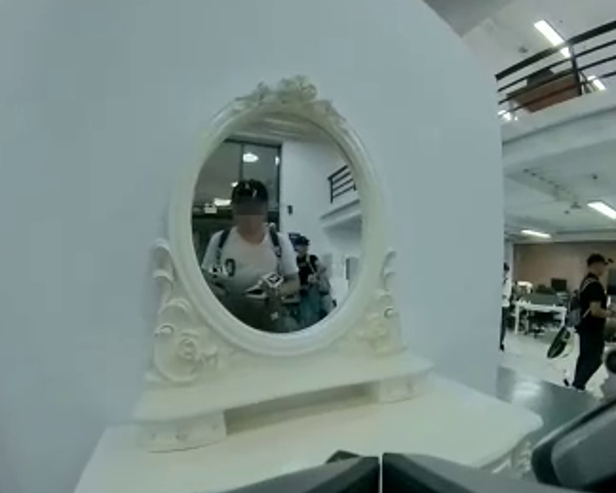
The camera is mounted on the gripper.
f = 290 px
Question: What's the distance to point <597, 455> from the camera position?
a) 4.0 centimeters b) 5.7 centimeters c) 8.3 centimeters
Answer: b

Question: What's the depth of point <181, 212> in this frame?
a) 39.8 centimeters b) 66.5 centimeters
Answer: b

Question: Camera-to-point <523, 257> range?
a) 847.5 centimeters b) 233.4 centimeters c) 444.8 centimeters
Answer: c

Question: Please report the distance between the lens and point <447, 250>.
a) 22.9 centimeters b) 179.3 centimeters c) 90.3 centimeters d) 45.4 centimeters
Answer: c

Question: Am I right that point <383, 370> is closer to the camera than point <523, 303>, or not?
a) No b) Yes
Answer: b

